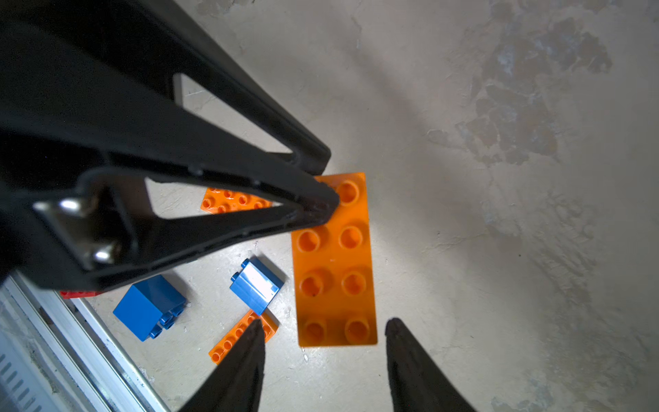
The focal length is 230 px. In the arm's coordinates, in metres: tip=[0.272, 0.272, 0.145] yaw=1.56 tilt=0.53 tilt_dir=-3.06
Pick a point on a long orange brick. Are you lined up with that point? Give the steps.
Long orange brick: pixel (335, 264)
Where the gripper would land: (328, 328)
Error right in the picture ≈ 0.003 m
Error up in the picture ≈ 0.027 m
Picture right, in the arm's axes = (cos(yaw), sin(yaw)) = (cos(1.56), sin(1.56)) = (0.011, 1.000)
Picture up, in the arm's axes = (-sin(yaw), cos(yaw)) = (-1.000, 0.011)
Move = error right * picture right + error up * picture up = 0.003 * (0.011, 1.000) + 0.027 * (-1.000, 0.011) = (-0.027, 0.003) m
Target = tip + move = (0.272, 0.272) + (-0.027, 0.003) = (0.245, 0.275) m
Distance to move = sqrt((-0.027)^2 + 0.003^2) = 0.027 m
Lined up (within 0.02 m)? 0.027 >= 0.02, so no
